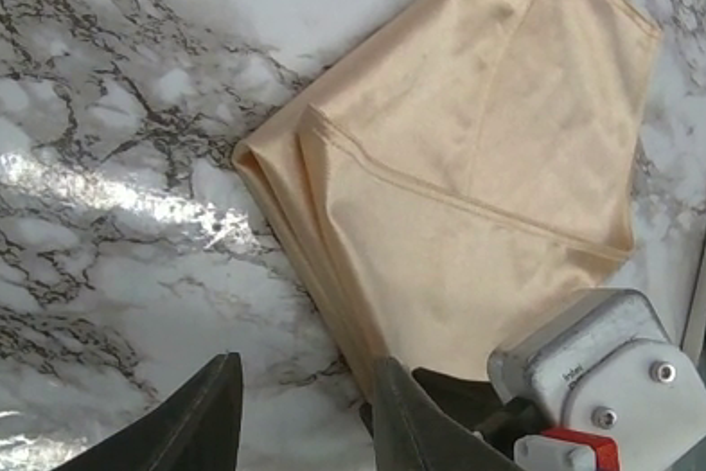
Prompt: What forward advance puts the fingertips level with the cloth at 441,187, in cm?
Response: 18.8

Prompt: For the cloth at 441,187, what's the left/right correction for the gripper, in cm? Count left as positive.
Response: -6.1

